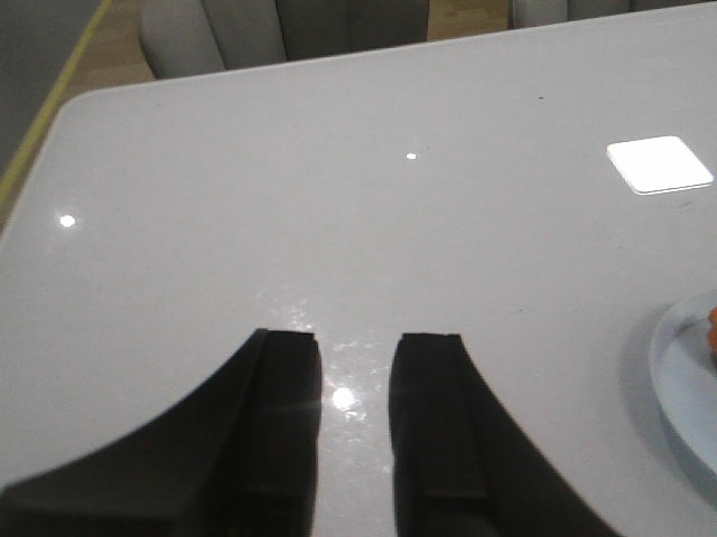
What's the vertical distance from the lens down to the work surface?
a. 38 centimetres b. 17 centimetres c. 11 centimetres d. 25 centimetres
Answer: a
